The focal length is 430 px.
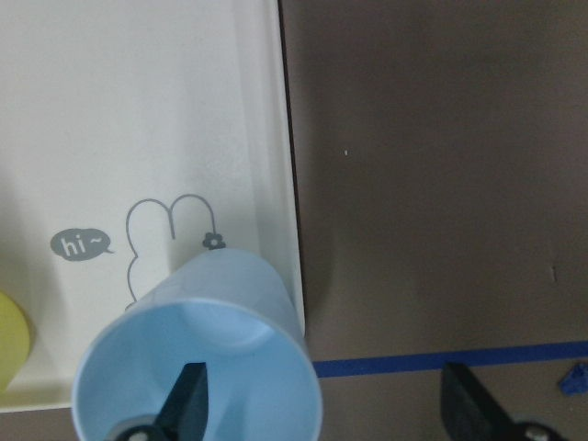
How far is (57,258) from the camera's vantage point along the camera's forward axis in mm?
204

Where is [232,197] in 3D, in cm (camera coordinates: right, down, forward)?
(-3.0, -1.1, 19.9)

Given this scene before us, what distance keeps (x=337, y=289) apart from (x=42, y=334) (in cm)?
14.9

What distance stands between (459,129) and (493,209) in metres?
0.04

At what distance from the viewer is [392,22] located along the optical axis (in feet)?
0.61

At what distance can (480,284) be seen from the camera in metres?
0.22

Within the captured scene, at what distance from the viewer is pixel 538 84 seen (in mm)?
193

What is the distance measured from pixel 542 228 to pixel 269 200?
13.5 centimetres

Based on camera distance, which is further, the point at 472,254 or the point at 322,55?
the point at 472,254

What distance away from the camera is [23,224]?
19.9cm

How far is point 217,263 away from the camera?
0.598ft

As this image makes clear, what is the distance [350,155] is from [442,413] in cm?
11.3

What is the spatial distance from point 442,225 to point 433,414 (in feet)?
0.35

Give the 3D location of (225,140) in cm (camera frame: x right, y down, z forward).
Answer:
(-3.2, -3.7, 19.2)

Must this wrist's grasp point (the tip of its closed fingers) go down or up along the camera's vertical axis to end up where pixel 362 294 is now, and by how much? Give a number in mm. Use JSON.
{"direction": "up", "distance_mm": 21}

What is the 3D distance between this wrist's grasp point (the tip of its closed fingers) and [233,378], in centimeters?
5.6

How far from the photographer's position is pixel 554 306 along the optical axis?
0.22m

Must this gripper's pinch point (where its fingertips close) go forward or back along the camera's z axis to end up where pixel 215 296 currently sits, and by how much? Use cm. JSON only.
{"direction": "back", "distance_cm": 3.2}

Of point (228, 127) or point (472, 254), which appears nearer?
point (228, 127)

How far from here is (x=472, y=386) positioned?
0.13 metres

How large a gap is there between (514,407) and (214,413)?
168 mm

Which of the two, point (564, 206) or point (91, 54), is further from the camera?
point (564, 206)

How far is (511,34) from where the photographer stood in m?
0.19

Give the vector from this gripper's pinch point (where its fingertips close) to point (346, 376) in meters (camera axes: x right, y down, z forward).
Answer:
(0.014, 0.025, 0.067)

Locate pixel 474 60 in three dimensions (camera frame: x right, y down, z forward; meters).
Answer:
(0.079, -0.072, 0.189)
